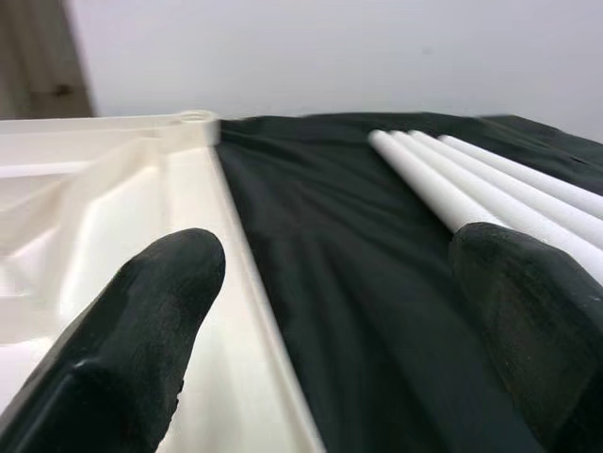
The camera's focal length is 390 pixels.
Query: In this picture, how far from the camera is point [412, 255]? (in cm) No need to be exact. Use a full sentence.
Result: In this image, the depth of point [412, 255] is roughly 31 centimetres.
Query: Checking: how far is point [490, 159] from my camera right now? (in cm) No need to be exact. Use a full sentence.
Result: The depth at point [490, 159] is 47 centimetres.
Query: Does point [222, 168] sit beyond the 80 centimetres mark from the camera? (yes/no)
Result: No.
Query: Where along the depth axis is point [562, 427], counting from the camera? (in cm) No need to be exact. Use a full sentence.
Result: The picture puts point [562, 427] at a depth of 6 centimetres.
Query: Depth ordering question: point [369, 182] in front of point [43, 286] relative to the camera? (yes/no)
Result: No.
